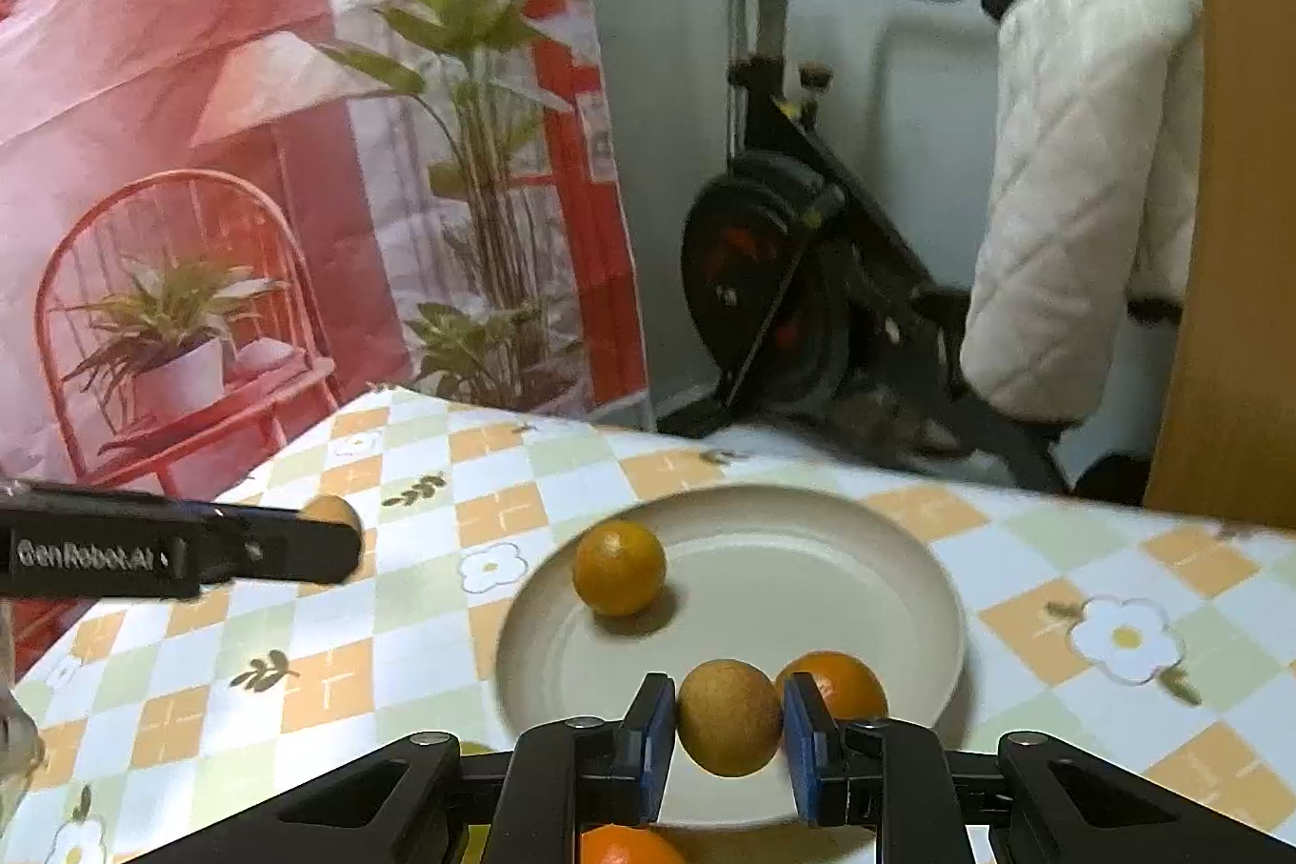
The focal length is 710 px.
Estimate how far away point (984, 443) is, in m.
1.02
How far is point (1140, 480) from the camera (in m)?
1.03
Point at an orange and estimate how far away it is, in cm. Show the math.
Pixel: (621, 562)
Endpoints: (619, 520), (619, 615)
Apparent size = 615 - 520 = 95 px
Physical size ≈ 4.3 cm
Distance = focal length × physical size / apparent size = 710 × 4.3 / 95 = 32.1 cm
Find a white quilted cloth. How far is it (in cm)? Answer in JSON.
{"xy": [1097, 145], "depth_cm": 49.7}
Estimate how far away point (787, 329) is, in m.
1.24
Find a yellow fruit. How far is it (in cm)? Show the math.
Pixel: (727, 703)
Endpoints: (729, 659), (729, 776)
Apparent size = 776 - 659 = 117 px
Physical size ≈ 2.3 cm
Distance = focal length × physical size / apparent size = 710 × 2.3 / 117 = 14.0 cm
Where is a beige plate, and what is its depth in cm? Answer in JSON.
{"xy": [774, 574], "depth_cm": 33.8}
